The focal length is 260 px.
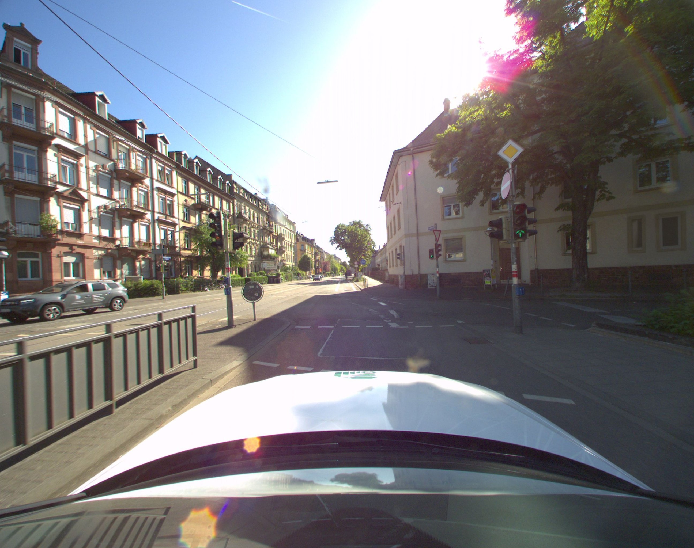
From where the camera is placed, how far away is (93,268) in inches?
867

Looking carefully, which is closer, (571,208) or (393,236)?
(571,208)

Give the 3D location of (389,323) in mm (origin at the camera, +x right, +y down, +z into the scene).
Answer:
(1174, 1537, 7989)

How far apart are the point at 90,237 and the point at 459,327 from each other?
95.9 feet

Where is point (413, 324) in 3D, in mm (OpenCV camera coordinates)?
(1826, 1528, 7676)

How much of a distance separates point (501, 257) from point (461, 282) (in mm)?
3130

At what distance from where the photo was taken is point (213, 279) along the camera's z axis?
110ft

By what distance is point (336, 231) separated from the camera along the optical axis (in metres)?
59.9

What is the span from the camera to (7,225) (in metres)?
17.2

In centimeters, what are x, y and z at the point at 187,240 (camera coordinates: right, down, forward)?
(-2202, -417, 3475)

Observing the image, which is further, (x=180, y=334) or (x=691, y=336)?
(x=691, y=336)

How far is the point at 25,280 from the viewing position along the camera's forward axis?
18043mm

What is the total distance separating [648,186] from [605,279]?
16.7ft

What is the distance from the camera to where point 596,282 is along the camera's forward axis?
14.6 meters

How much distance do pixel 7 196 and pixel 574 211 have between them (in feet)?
111

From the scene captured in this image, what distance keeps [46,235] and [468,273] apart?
30326 millimetres

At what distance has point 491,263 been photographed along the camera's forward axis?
679 inches

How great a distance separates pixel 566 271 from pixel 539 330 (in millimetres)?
12328

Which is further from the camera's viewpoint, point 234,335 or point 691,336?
point 234,335

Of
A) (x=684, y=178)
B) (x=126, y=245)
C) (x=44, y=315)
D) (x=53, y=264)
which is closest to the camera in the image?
(x=44, y=315)

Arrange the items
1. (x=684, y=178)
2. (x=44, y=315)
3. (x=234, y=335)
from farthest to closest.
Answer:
1. (x=684, y=178)
2. (x=44, y=315)
3. (x=234, y=335)

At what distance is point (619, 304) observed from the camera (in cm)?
914

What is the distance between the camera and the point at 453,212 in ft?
60.8
